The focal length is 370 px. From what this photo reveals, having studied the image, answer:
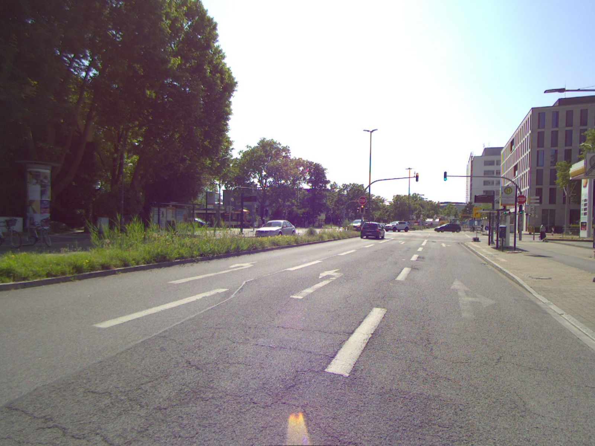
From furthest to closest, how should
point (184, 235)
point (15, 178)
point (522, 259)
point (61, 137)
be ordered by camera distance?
point (61, 137) > point (15, 178) > point (522, 259) > point (184, 235)

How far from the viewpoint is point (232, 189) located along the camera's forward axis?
7950 centimetres

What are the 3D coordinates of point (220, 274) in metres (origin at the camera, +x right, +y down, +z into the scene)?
(-1.89, 1.21, 9.02)

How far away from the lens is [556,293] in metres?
7.85

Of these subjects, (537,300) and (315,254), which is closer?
(537,300)

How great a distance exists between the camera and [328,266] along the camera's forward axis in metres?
11.1

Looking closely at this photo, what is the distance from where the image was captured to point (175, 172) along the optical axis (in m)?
37.6

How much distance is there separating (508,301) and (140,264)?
27.5 feet

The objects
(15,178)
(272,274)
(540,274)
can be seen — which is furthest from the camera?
(15,178)

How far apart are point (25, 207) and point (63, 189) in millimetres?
9552

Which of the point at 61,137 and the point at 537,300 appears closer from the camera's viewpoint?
the point at 537,300

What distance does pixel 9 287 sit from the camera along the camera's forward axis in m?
6.53

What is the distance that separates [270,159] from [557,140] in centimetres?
6102

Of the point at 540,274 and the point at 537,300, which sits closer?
the point at 537,300

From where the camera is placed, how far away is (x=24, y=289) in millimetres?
6450

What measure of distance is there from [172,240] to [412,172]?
107ft

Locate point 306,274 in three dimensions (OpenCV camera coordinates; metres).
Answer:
(0.24, 1.27, 9.34)

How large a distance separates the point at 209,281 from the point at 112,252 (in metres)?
2.90

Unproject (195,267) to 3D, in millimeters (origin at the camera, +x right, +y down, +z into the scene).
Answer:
(-2698, 1140, 9749)

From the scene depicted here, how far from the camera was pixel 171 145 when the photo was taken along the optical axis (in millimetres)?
31339

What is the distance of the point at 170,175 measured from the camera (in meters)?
38.3

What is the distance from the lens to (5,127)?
66.5 ft

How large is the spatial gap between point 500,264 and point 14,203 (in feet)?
91.4
